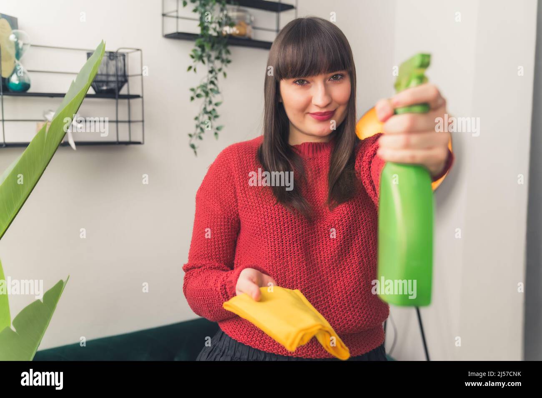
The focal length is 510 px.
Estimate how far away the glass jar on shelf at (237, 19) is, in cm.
174.1
